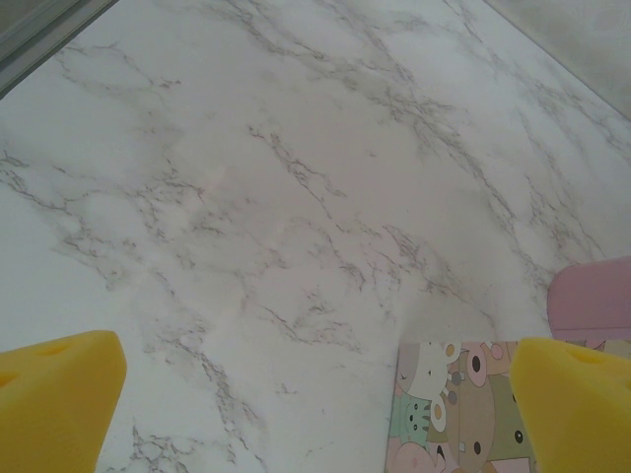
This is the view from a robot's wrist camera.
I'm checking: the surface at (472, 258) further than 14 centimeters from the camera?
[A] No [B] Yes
B

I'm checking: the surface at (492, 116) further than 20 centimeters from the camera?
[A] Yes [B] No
A

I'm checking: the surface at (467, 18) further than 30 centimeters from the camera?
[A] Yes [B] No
A

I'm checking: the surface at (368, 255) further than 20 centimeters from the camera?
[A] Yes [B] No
A

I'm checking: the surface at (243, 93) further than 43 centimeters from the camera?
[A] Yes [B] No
B

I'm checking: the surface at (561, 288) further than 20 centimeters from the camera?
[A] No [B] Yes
B

